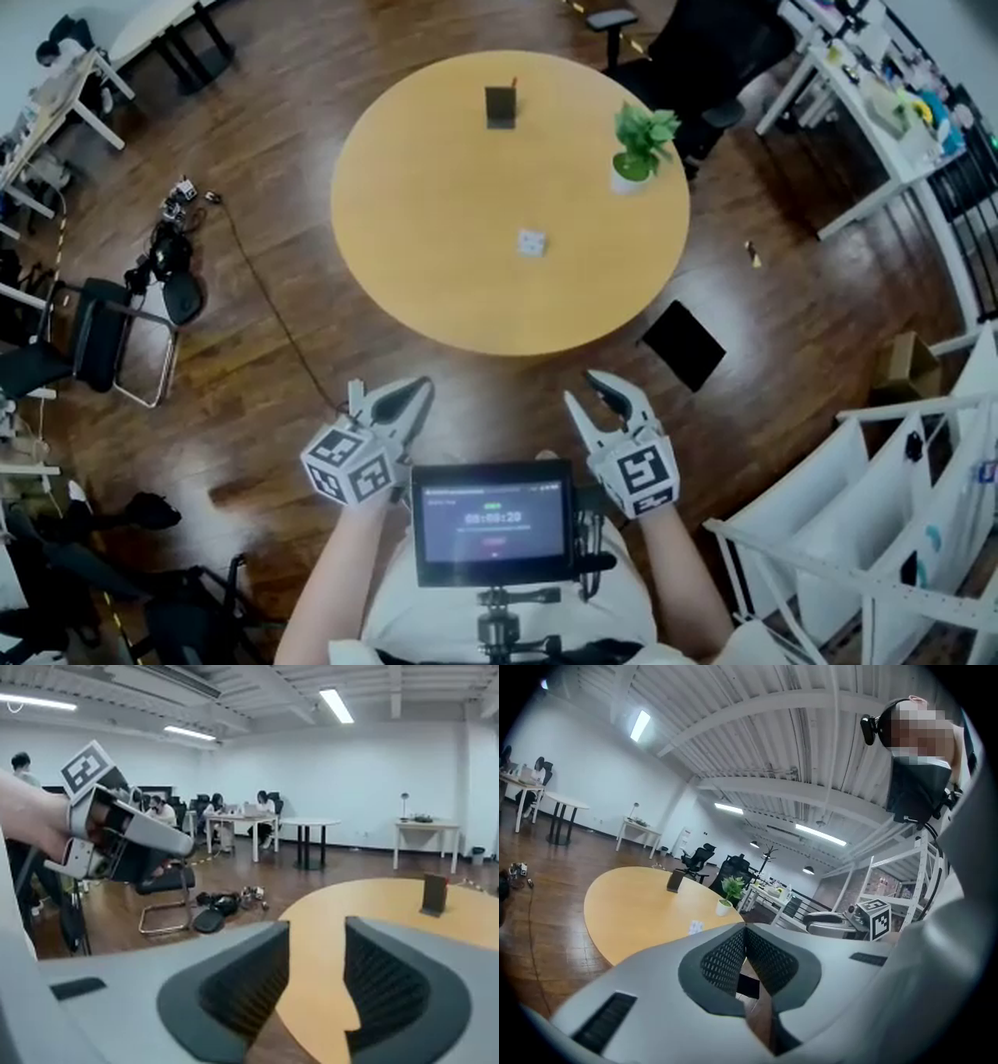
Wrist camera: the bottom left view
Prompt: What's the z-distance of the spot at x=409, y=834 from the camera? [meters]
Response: The z-distance from the camera to the spot at x=409, y=834 is 3.376 m.

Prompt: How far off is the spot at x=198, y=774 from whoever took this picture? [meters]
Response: From the lens, the spot at x=198, y=774 is about 6.213 m away.

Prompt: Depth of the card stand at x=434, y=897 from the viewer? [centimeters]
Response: The distance from the camera to the card stand at x=434, y=897 is 63.4 cm.

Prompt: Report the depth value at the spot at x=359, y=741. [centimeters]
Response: The distance from the camera to the spot at x=359, y=741 is 337.6 cm.

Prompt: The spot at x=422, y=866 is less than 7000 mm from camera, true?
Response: Yes.

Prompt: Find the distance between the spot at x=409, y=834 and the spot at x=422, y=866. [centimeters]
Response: Taking depth into account, the spot at x=409, y=834 and the spot at x=422, y=866 are 84.0 cm apart.

